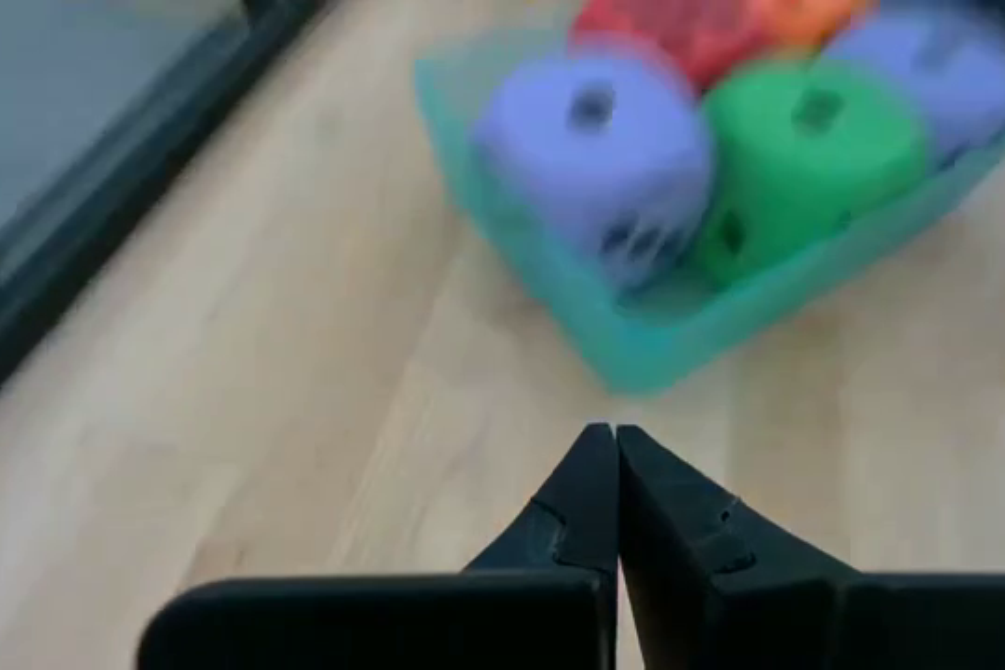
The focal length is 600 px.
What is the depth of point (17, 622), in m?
0.20
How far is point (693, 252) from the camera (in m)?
0.29
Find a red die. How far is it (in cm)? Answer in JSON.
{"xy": [708, 34], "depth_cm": 26.9}
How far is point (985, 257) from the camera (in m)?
0.31
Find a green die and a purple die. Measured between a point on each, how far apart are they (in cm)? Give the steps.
Green die: pixel (823, 151), depth ≈ 22.7 cm
Purple die: pixel (592, 136), depth ≈ 22.0 cm
Offset in the image plane ≈ 8.8 cm
Depth offset = 22.7 - 22.0 = 0.7 cm
Total distance = √(offset in the image plane² + depth offset²) = √(8.8² + 0.7²) = 8.8 cm
